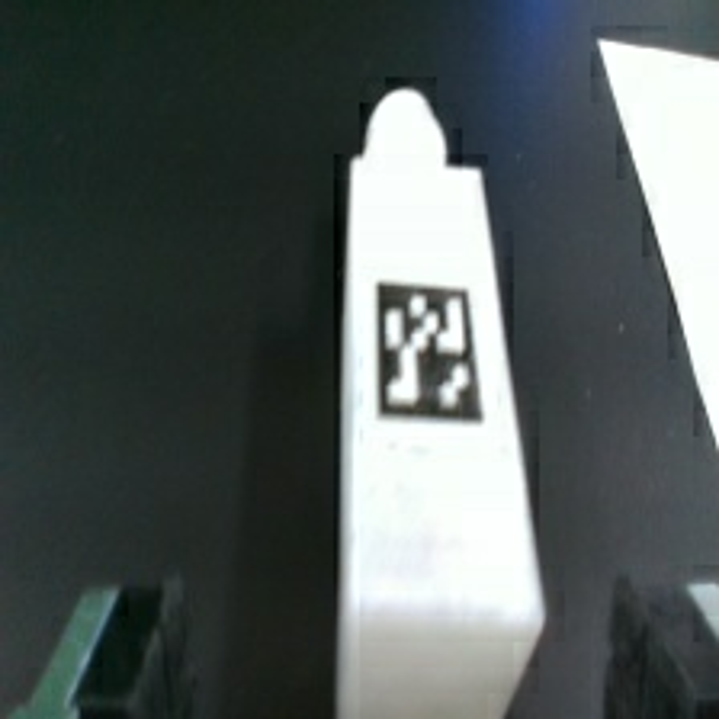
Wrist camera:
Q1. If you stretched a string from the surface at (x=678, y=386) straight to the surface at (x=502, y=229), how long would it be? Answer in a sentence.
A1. That's roughly 5.5 cm.

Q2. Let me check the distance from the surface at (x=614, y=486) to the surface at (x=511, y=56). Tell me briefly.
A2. About 11.2 cm, straight-line.

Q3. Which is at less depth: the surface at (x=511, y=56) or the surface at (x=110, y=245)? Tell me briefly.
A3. The surface at (x=110, y=245), by the look of it.

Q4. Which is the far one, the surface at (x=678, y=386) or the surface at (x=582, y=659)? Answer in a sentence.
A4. The surface at (x=678, y=386) is the more distant one.

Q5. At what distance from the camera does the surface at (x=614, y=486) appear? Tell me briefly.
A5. About 12.6 cm from the camera.

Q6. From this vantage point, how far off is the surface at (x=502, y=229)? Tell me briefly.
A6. 16.0 cm from the camera.

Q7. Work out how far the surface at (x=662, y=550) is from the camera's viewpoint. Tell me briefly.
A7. Depth: 12.0 cm.

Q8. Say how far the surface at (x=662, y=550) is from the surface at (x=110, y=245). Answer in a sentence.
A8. It's about 15.0 cm.

